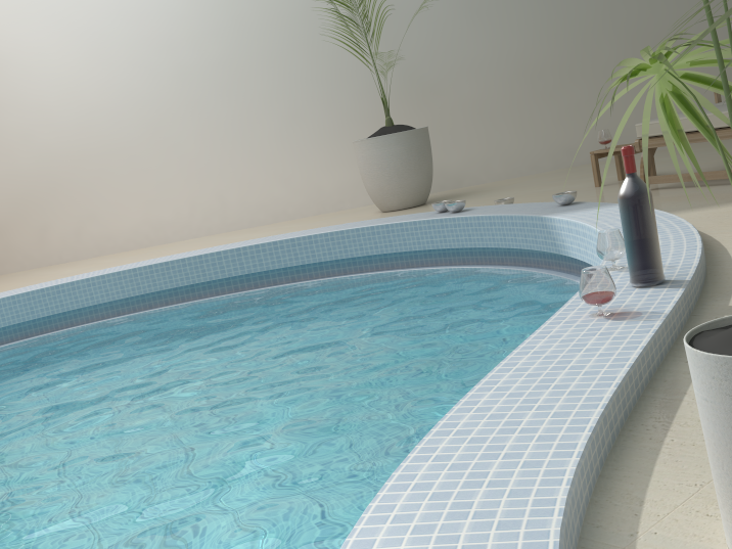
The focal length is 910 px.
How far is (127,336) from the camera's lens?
18.7ft

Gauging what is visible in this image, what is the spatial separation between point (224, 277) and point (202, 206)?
2514mm

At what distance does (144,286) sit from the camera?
6.52 metres

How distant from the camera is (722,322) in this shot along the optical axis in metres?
1.43

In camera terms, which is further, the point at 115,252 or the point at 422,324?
the point at 115,252

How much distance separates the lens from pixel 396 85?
8576 millimetres

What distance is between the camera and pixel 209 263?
652cm

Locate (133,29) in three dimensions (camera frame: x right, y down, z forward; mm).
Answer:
(-2229, -2352, 8631)

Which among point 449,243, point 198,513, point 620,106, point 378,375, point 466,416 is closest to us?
point 466,416

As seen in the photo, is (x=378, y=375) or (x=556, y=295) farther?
(x=556, y=295)

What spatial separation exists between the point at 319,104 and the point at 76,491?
20.1 feet

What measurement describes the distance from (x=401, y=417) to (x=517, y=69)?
6040 millimetres

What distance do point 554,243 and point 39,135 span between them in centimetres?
593

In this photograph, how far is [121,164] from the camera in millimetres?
8857

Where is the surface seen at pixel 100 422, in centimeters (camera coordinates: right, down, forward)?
(-111, 62, 378)

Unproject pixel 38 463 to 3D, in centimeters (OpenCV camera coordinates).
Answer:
(-123, 71, 338)

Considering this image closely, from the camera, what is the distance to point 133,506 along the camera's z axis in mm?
2754

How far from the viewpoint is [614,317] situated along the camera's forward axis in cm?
253

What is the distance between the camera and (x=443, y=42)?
8.48 metres

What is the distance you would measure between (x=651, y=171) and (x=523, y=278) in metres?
1.89

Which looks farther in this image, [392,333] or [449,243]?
[449,243]

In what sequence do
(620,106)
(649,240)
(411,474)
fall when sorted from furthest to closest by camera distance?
(620,106) > (649,240) > (411,474)

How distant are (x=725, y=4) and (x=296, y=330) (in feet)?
12.5
